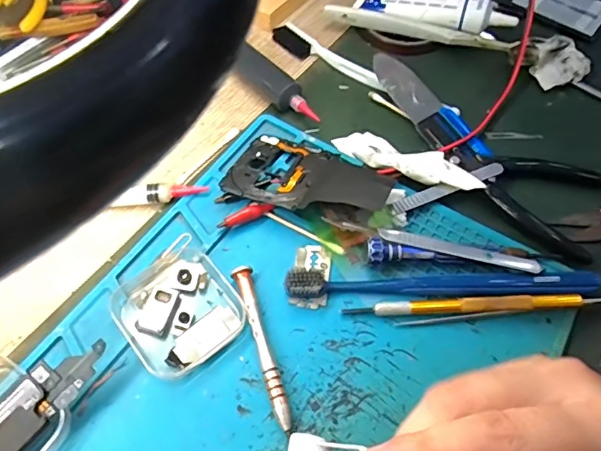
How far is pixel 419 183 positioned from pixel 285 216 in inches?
3.78

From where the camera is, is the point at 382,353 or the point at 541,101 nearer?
the point at 382,353

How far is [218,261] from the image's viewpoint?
0.312 meters

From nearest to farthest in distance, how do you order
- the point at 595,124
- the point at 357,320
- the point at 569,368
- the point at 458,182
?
the point at 569,368 → the point at 357,320 → the point at 458,182 → the point at 595,124

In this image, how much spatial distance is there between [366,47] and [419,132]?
10.5 centimetres

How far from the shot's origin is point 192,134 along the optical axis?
1.208 ft

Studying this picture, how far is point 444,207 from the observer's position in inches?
13.21

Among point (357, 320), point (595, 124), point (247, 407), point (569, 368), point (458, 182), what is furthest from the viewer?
point (595, 124)

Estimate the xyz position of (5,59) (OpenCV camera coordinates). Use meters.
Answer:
(-0.241, -0.135, 0.387)

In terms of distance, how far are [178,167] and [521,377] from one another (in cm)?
25.6

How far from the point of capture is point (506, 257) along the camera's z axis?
0.301 metres

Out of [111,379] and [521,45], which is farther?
[521,45]

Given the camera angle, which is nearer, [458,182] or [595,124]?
[458,182]

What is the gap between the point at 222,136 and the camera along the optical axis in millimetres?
371

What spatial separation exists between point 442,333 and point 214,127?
221 millimetres

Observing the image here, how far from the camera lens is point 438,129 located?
36.7 cm

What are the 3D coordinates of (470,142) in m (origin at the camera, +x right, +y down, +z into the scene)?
(0.125, -0.061, 0.365)

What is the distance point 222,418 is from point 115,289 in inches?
3.90

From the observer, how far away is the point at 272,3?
42.6 cm

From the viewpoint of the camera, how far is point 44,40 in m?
0.398

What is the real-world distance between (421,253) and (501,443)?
0.488ft

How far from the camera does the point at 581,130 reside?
15.09 inches

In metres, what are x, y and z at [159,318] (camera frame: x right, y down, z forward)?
(-0.080, 0.053, 0.277)
